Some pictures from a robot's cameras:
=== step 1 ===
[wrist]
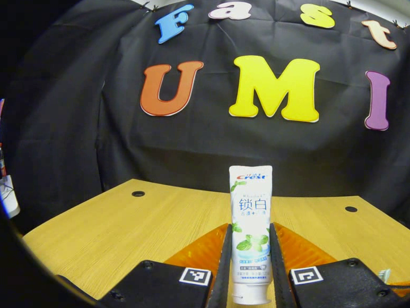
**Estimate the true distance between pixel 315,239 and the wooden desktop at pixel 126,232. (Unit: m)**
0.525 meters.

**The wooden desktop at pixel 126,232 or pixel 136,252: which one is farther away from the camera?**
The wooden desktop at pixel 126,232.

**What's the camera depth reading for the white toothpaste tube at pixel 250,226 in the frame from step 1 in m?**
0.114 meters.

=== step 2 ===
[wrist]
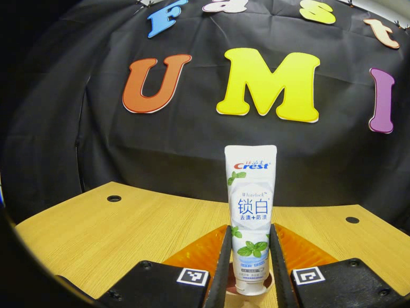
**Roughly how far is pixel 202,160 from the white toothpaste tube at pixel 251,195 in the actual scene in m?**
0.498 meters.

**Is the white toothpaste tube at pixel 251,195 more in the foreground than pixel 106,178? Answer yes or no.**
Yes.

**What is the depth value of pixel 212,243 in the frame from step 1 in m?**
0.110 meters.

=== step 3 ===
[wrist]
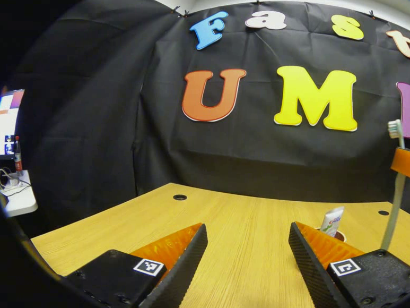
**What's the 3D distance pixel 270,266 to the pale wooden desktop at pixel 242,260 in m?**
0.065 meters.

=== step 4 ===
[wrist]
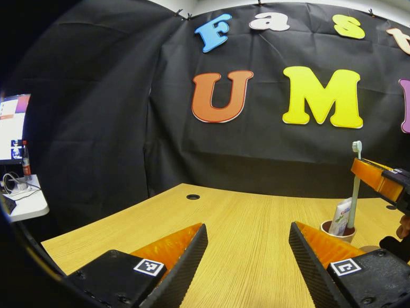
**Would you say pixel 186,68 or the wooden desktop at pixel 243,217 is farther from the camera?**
Pixel 186,68.

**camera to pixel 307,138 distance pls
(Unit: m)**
0.593 meters.

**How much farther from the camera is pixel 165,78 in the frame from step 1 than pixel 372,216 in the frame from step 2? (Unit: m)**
0.338 meters.

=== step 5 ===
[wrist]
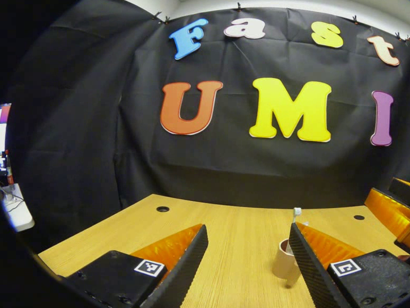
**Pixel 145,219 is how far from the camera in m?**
0.574 meters.

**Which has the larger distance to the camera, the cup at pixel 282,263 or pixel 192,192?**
Pixel 192,192.

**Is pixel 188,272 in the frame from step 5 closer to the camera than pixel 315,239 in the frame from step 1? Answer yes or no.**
Yes.

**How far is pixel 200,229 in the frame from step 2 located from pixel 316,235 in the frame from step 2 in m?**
0.331 meters.

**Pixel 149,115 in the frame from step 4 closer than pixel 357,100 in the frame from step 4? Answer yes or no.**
No.

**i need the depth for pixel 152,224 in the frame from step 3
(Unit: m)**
0.452 meters.

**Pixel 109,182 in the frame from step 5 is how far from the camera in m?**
0.770 meters.

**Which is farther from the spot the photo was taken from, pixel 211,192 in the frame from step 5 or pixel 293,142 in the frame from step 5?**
Pixel 211,192 in the frame from step 5.

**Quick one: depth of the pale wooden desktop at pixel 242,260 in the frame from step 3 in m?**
0.305 meters.

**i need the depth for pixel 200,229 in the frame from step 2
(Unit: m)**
0.433 meters.

